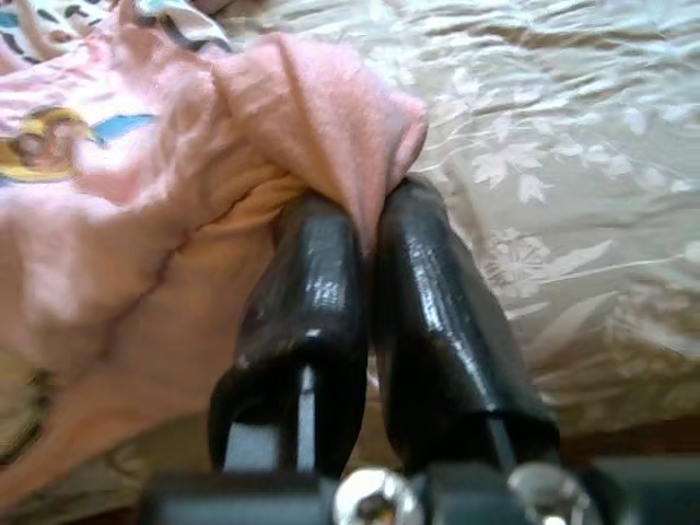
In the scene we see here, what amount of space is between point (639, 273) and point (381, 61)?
32.5 cm

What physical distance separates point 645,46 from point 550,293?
0.33 metres

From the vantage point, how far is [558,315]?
0.34m

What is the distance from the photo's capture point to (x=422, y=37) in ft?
1.60

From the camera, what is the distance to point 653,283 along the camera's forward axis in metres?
0.34

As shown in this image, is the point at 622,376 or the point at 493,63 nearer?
the point at 622,376

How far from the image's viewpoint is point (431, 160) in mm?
407

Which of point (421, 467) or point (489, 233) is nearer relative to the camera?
point (421, 467)

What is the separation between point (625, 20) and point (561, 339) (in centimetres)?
39.3

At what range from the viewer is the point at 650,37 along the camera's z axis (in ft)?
1.54

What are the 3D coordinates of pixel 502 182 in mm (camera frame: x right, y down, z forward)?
(142, -68, 391)

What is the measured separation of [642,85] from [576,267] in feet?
0.76

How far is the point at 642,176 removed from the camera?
0.39 m

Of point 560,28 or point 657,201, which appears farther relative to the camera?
point 560,28

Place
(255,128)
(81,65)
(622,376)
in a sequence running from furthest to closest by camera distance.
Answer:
(81,65), (622,376), (255,128)

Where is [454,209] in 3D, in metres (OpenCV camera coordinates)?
(0.096, -0.042, 0.381)

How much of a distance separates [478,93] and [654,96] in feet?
0.57

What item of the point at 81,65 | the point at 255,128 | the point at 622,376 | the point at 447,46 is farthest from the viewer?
the point at 447,46

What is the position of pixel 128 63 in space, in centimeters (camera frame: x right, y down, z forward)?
(-19.9, -17.8, 39.8)

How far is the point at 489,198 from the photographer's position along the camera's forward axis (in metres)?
0.38

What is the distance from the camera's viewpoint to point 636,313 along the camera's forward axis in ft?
1.11

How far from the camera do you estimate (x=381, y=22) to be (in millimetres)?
503

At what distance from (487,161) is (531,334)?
0.537 ft
